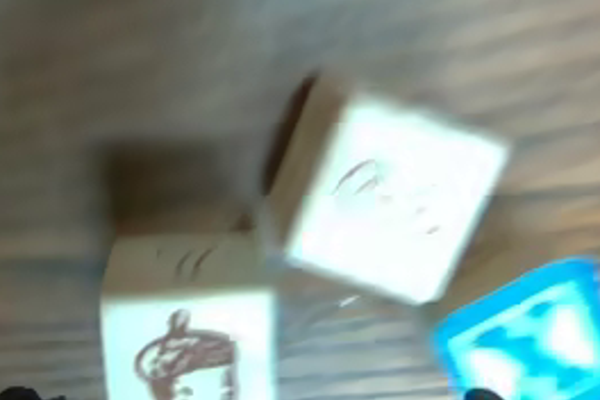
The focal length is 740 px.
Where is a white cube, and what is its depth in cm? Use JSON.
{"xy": [187, 282], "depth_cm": 13.7}
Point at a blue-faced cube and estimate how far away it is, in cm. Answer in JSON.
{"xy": [530, 346], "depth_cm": 13.5}
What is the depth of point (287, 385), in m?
0.169
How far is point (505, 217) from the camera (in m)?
0.161
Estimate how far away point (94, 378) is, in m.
0.165
